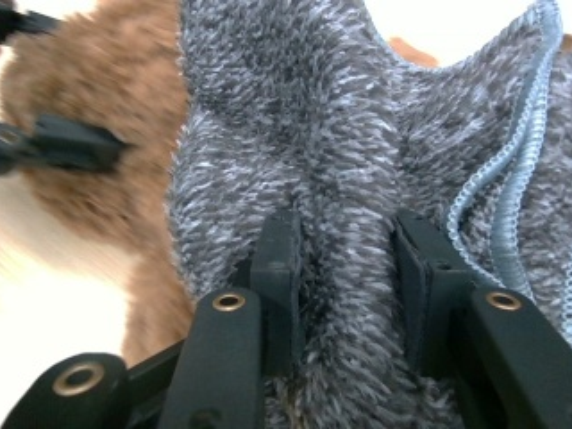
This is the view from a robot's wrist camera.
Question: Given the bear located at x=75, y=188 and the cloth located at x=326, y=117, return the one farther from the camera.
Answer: bear

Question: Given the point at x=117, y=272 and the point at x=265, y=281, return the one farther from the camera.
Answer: point at x=117, y=272

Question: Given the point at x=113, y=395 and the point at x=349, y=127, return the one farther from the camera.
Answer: point at x=349, y=127

